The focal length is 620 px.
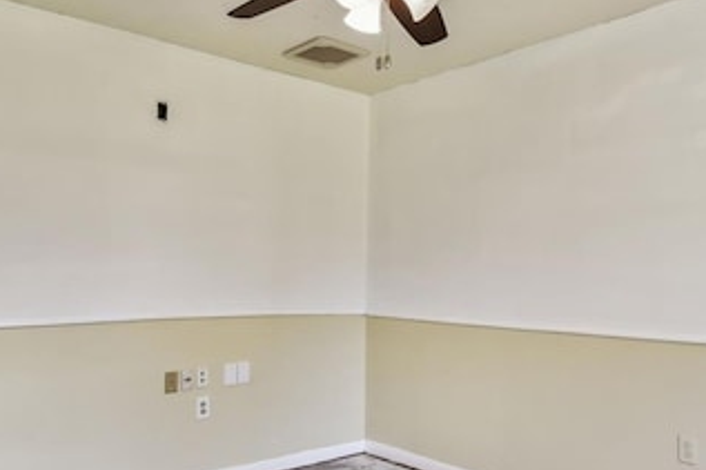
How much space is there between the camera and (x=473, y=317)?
375cm

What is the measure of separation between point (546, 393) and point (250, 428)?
5.78 feet

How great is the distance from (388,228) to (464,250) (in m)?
0.68

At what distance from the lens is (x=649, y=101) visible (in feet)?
10.0

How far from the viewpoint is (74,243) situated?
10.4 feet

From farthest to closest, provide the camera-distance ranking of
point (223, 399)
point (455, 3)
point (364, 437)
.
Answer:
point (364, 437) → point (223, 399) → point (455, 3)

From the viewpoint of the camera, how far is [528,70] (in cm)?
356

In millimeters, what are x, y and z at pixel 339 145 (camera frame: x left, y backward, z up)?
(94, -4372, 602)

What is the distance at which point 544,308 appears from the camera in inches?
134

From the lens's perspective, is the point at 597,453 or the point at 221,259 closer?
the point at 597,453

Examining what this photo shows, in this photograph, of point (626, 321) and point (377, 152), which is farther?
point (377, 152)

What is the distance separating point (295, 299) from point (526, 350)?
150 cm

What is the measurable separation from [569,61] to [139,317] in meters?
2.69

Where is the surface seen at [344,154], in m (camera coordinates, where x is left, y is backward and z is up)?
(0.06, -4.40, 0.54)

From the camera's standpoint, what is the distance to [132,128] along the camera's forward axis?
3.40 meters

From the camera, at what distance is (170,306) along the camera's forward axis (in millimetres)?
3501

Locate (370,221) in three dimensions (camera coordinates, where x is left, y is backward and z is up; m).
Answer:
(-0.13, -4.47, 0.08)

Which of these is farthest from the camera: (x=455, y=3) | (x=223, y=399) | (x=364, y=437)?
(x=364, y=437)

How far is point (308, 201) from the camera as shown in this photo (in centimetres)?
418

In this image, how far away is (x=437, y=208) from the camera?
4019 mm

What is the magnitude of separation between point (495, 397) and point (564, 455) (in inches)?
19.7

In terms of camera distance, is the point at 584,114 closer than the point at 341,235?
Yes

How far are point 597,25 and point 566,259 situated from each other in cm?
120
